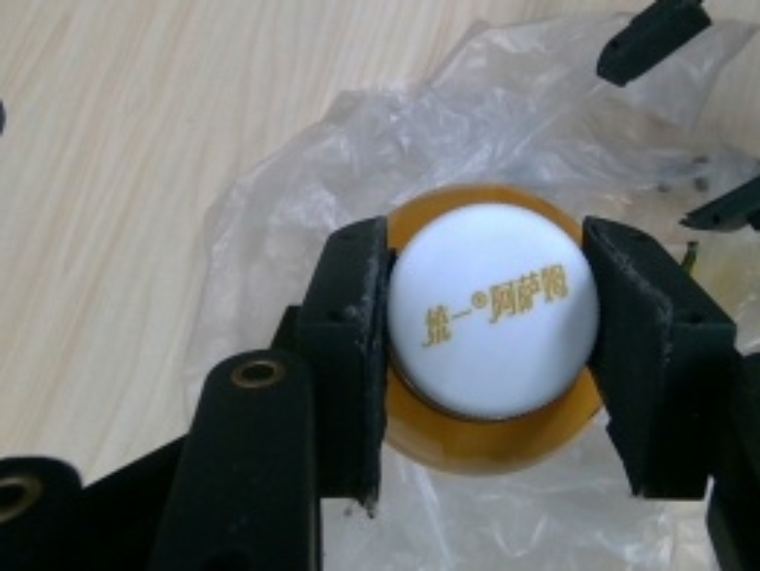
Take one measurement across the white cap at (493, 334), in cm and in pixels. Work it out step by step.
Real size ≈ 3.1 cm
Endpoints: (493, 205), (493, 418)
Size in pixels = 418 − 205 = 213 px
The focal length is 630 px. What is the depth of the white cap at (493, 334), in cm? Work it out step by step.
Distance from the camera = focal length × real size ÷ size in pixels = 630 × 3.1 ÷ 213 = 9.2 cm
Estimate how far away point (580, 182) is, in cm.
31.1
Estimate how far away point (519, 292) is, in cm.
9.2
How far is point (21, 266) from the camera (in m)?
0.34
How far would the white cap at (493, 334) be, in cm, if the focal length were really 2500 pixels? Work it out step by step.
Distance from the camera = focal length × real size ÷ size in pixels = 2500 × 3.1 ÷ 213 = 36.4 cm
